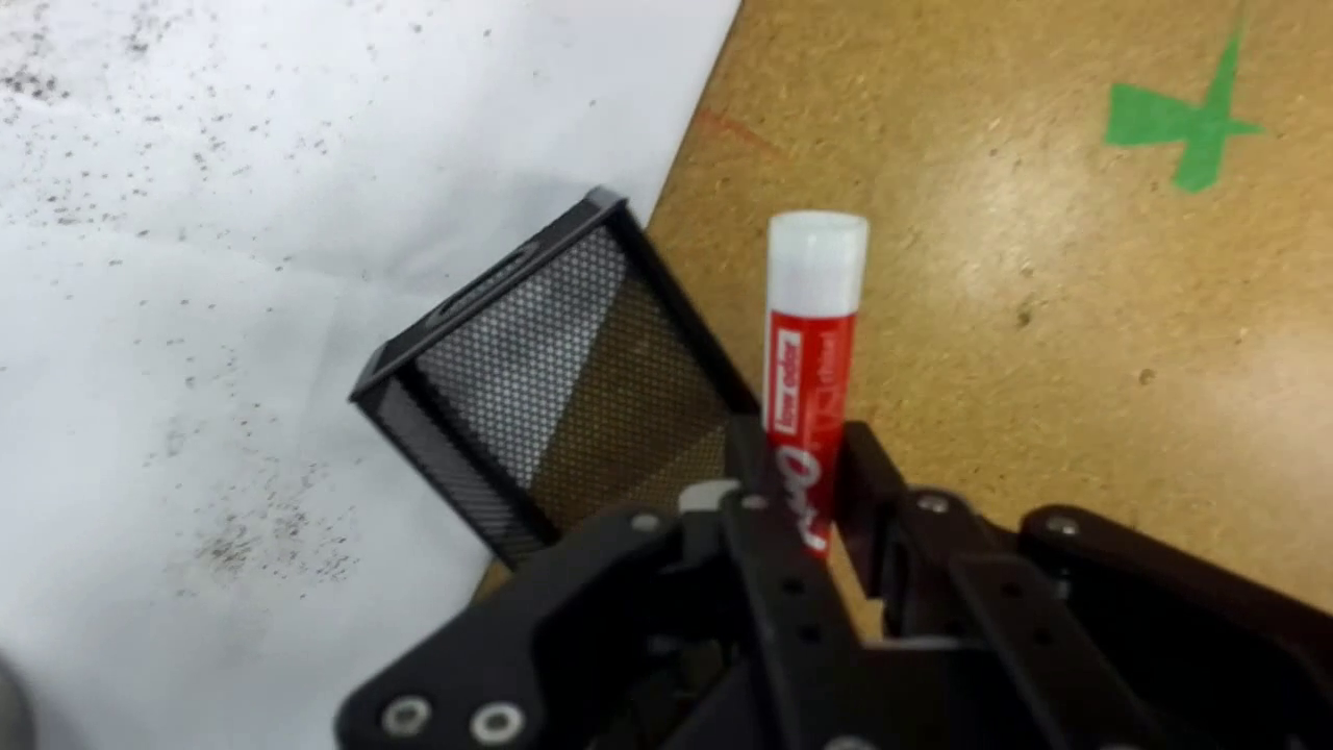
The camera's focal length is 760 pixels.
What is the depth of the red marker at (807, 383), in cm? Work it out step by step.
Real span ≈ 1.6 cm
Edges: (764, 379), (846, 387)
Span in pixels = √((846 − 764)² + (387 − 379)²) = 82 px
Distance = focal length × real span / span in pixels = 760 × 1.6 / 82 = 14.8 cm
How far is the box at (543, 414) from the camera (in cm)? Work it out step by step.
Real span ≈ 11.1 cm
Edges: (438, 492), (691, 305)
Span in pixels = √((691 − 438)² + (492 − 305)²) = 315 px
Distance = focal length × real span / span in pixels = 760 × 11.1 / 315 = 26.8 cm
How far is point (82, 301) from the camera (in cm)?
25.1
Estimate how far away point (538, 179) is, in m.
0.27
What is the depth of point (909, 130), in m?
0.29
